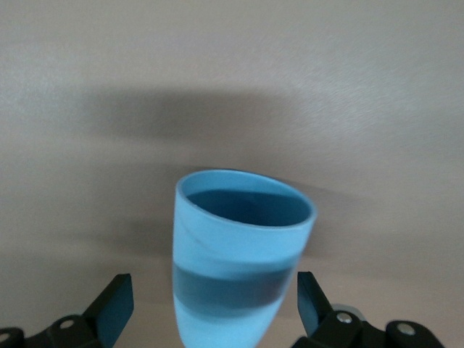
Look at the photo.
State the distance between the gripper fingertips and the small light-blue plastic cup seen at (213, 283).
=> 0.027 m
